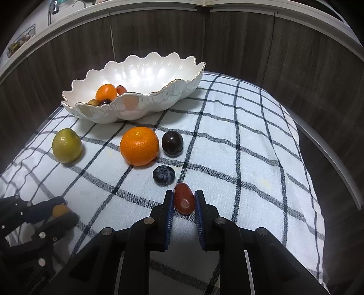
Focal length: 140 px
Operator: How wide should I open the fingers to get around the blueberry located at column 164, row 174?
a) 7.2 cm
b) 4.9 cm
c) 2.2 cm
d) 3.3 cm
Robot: c) 2.2 cm
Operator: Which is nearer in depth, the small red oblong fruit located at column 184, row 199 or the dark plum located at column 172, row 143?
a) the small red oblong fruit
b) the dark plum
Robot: a) the small red oblong fruit
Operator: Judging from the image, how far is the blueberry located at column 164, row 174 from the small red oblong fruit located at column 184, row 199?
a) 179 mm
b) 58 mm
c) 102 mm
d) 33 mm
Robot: d) 33 mm
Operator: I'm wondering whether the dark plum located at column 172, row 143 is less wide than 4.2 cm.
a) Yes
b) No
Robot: a) Yes
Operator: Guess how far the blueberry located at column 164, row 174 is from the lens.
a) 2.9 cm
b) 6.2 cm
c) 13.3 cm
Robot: c) 13.3 cm
